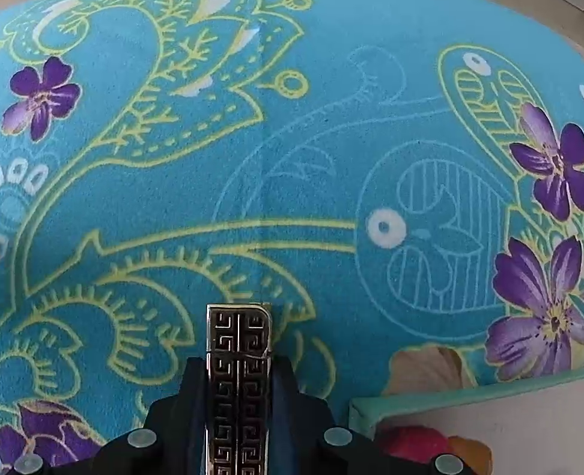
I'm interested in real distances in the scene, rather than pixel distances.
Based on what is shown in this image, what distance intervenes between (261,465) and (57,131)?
0.152m

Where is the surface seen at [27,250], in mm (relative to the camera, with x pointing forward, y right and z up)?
(118, -104, -3)

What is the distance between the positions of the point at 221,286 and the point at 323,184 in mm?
51

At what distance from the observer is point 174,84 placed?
5.31 inches

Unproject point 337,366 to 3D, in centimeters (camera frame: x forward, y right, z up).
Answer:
(12.3, 1.7, -4.4)

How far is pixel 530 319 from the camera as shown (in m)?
0.132

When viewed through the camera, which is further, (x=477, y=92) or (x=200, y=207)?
(x=477, y=92)

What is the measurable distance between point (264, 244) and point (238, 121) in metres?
0.048

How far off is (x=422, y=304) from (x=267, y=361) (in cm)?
6.1

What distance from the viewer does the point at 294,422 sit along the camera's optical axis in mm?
83

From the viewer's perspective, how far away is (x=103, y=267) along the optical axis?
0.395 feet

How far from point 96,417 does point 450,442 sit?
123 millimetres

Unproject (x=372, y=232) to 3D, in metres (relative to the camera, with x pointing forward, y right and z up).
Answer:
(0.131, 0.029, 0.002)

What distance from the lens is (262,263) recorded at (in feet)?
0.413

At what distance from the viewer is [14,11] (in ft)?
0.471

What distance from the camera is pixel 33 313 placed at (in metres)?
0.114

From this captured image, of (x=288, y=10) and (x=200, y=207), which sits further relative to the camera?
(x=288, y=10)

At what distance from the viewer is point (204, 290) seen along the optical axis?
123mm

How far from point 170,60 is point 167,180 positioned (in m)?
0.056

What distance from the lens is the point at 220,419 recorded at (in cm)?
10.4
